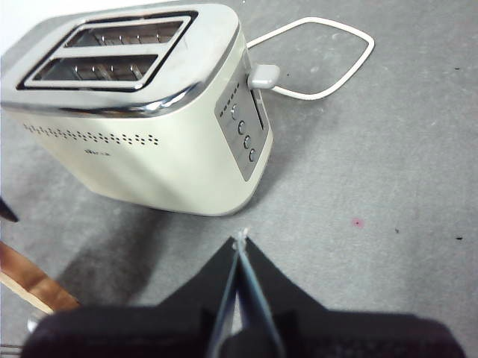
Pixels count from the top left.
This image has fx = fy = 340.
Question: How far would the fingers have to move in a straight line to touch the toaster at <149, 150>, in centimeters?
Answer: 18.9

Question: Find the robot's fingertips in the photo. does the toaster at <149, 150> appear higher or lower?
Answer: higher

